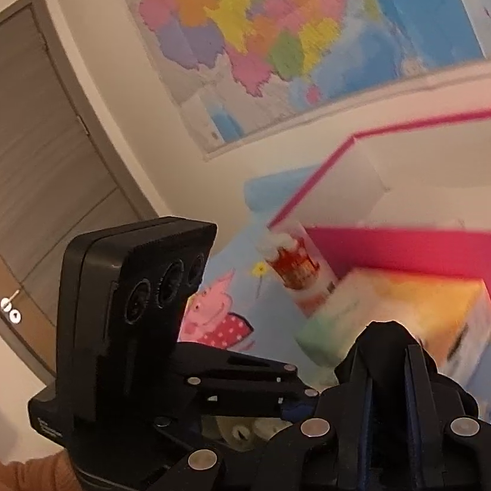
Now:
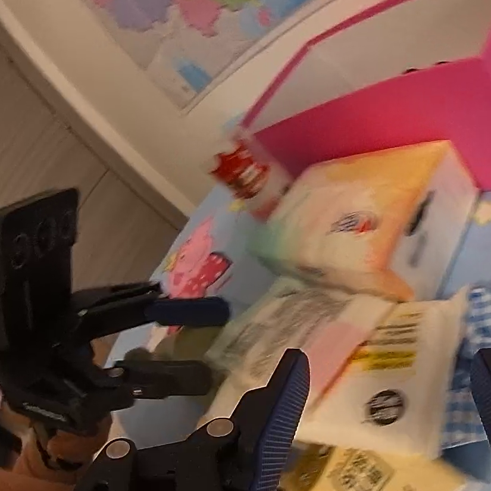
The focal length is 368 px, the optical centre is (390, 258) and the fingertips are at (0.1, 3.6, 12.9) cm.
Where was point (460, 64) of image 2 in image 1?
out of view
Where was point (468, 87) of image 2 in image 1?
out of view
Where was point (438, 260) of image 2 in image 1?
[463, 378]
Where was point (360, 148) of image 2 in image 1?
[402, 267]
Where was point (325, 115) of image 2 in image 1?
[383, 237]
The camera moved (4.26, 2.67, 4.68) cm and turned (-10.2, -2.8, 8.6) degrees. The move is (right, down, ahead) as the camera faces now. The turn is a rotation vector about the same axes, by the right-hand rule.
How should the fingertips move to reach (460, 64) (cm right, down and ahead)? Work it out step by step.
Match in image 1: out of view, so can't triangulate
Depth by eye ~ 14.3 cm
Right of the camera ~ 3.1 cm
Down from the camera ~ -8.5 cm
From the fingertips = (right, down, depth) - fingertips = (3.1, -8.5, 14.3) - (0.1, 3.6, 12.9) = (3.0, -12.1, 1.4) cm
Between the fingers? no
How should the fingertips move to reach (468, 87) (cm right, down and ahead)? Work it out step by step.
Match in image 1: out of view, so can't triangulate
Depth by eye ~ 15.3 cm
Right of the camera ~ 3.6 cm
Down from the camera ~ -7.9 cm
From the fingertips = (right, down, depth) - fingertips = (3.6, -7.9, 15.3) - (0.1, 3.6, 12.9) = (3.5, -11.5, 2.4) cm
Between the fingers? no
